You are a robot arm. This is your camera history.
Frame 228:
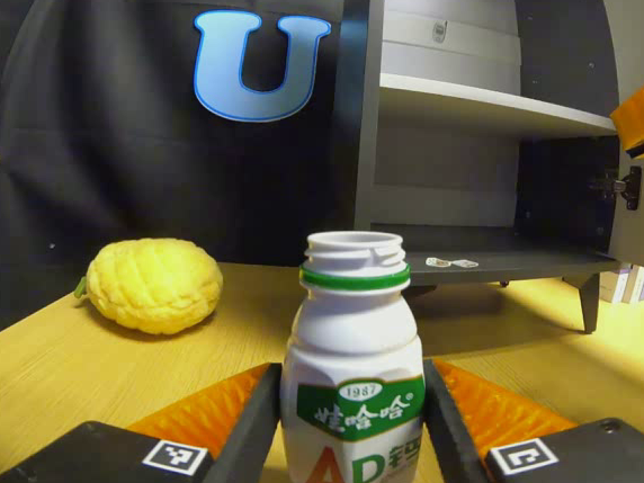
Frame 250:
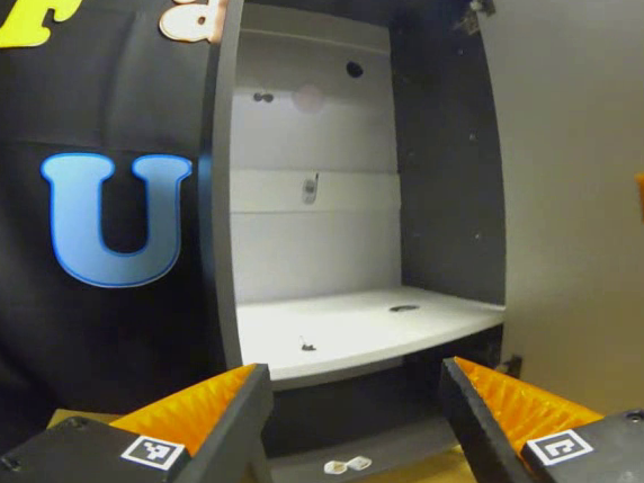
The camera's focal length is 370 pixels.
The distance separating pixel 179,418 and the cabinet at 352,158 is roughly 0.597 metres.
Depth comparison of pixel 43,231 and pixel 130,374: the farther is pixel 130,374.
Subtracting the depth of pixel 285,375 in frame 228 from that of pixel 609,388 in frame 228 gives 0.152 metres.
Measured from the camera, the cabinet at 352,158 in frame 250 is 0.638 metres away.
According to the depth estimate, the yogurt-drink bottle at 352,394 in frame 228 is 0.110 metres from the camera.
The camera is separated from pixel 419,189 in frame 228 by 0.593 metres.
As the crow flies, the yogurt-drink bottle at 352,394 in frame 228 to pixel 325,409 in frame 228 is 0.013 metres.
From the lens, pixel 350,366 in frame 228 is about 0.112 metres away.
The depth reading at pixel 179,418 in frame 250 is 0.101 metres.
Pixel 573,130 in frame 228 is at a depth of 0.378 metres.
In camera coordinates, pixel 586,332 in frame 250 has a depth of 0.324 metres.
